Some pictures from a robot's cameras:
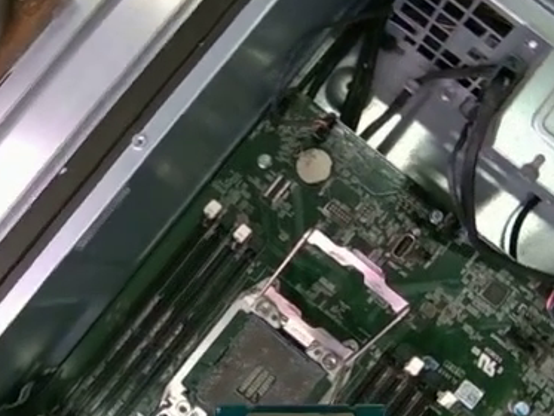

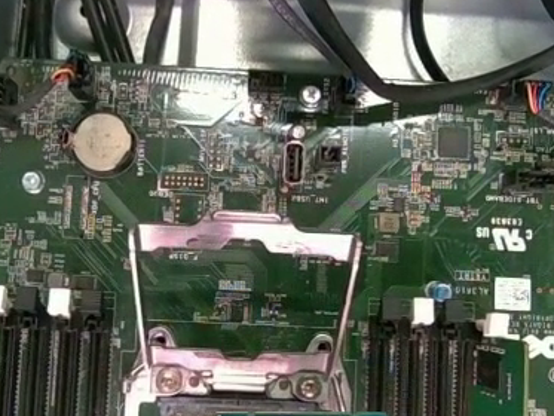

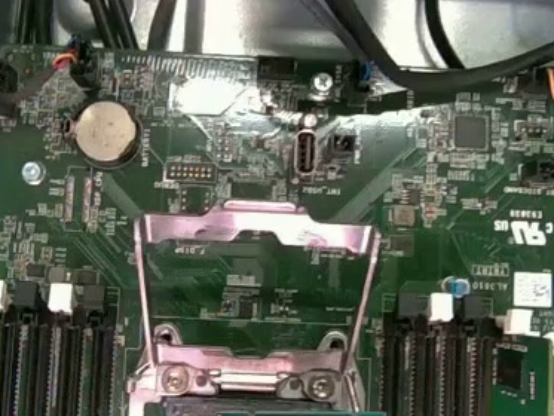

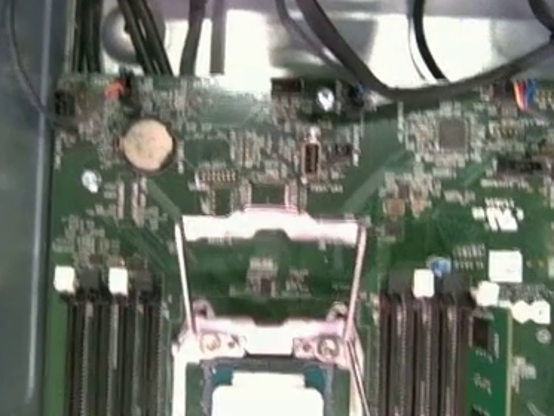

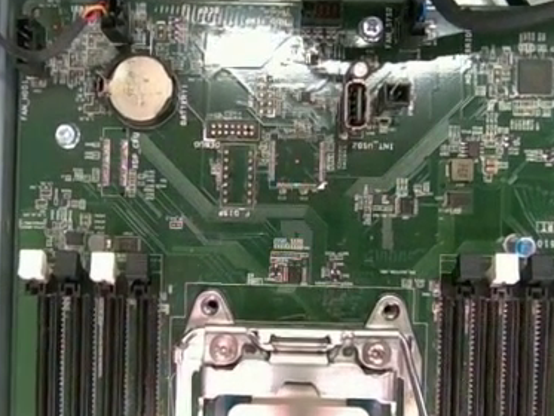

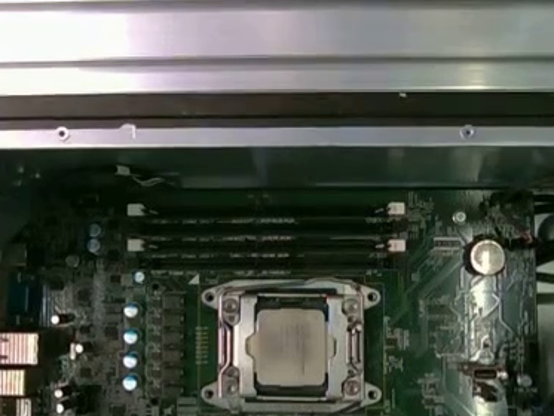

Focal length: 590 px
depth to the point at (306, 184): 34.0 centimeters
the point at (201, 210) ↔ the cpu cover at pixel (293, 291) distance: 7.2 centimeters
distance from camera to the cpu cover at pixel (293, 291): 33.6 centimeters
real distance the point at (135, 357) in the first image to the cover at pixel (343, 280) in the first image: 12.2 centimeters
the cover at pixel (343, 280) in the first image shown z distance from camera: 32.7 centimeters
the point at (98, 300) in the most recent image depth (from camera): 34.1 centimeters
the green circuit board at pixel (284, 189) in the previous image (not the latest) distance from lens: 18.5 centimeters
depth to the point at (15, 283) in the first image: 17.7 centimeters
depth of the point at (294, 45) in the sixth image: 38.6 centimeters
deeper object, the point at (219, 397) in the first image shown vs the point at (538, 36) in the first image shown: the point at (219, 397) in the first image shown
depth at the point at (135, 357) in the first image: 31.8 centimeters
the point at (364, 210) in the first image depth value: 33.1 centimeters
